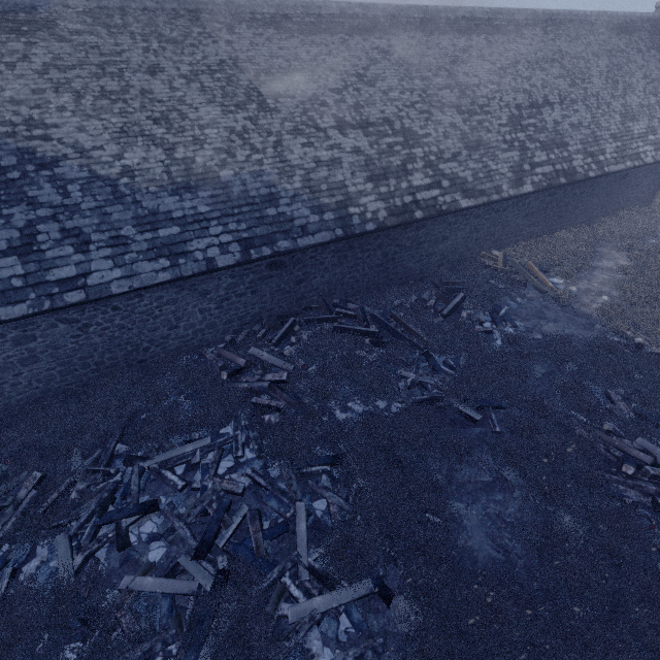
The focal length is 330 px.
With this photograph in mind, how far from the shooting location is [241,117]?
10.4 metres

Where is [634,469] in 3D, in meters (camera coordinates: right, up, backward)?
(6.18, -2.84, -6.70)

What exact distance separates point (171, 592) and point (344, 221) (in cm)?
1001

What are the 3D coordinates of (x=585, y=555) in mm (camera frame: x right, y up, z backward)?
(4420, -3902, -5715)

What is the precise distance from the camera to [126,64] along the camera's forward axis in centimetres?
966

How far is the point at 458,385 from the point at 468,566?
13.5 feet

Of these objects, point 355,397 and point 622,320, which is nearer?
point 355,397

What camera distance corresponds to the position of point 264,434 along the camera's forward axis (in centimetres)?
805

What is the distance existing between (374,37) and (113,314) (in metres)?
14.2

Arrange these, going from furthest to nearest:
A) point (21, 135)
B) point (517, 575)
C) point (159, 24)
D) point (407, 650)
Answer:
point (159, 24)
point (21, 135)
point (517, 575)
point (407, 650)

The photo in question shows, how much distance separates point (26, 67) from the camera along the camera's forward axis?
8.77 meters

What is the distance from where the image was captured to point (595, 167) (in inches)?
602

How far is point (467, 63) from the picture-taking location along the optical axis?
14453 mm

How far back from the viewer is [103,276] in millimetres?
8297

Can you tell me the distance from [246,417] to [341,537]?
3640 mm

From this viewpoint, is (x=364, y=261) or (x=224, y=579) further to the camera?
(x=364, y=261)

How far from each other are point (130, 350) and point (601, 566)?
11564 mm

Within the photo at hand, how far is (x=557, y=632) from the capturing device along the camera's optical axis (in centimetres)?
501

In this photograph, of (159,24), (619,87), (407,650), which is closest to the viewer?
(407,650)

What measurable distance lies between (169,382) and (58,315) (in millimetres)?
3091

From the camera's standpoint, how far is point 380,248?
11781mm

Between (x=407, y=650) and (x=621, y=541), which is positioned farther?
(x=621, y=541)

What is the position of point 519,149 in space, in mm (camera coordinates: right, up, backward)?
(8028, 7678, -14000)
